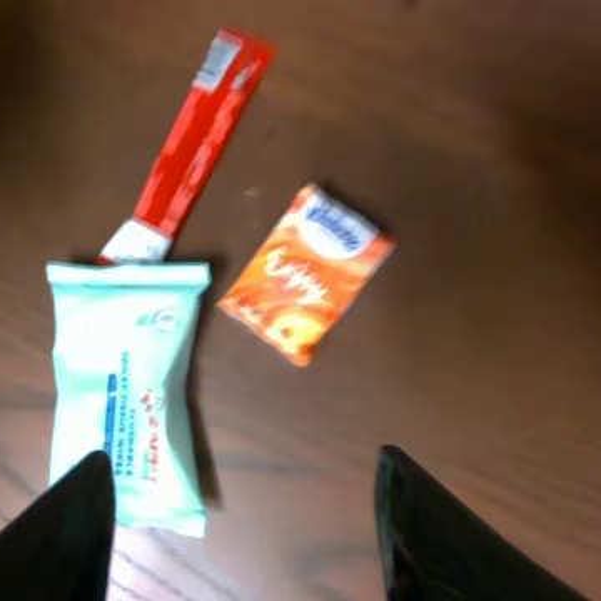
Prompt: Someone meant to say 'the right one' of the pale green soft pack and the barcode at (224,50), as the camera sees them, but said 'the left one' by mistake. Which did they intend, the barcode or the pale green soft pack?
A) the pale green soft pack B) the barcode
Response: B

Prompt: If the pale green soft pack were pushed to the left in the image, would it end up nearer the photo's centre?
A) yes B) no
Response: B

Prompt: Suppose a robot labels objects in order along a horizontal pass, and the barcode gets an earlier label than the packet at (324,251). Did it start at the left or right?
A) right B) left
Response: B

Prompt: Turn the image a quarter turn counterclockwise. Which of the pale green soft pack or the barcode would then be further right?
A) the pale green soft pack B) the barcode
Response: A

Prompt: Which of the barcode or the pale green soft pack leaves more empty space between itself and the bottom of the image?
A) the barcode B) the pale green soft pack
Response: A

